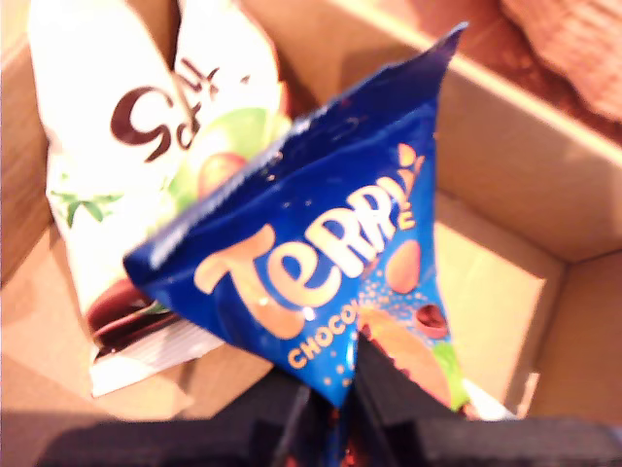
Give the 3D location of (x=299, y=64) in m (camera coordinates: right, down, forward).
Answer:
(-0.007, -0.069, 0.176)

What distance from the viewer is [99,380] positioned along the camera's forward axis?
0.153 metres

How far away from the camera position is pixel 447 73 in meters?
0.144

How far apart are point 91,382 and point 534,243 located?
0.190 meters

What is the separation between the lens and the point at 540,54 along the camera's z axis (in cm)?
20.4

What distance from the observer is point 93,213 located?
129mm

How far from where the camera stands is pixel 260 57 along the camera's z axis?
157mm

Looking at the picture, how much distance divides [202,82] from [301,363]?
11.2 centimetres

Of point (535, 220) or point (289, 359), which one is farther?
point (535, 220)

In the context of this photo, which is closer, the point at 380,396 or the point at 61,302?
the point at 380,396

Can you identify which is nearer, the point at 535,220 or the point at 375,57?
the point at 375,57

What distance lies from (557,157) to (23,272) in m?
0.195

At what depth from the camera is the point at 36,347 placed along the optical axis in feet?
0.511

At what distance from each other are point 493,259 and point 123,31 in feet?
0.549

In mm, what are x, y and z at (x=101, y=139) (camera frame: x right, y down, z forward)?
(-64, -29, 130)

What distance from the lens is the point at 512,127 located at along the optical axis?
0.151 meters

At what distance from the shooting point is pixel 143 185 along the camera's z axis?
134 mm
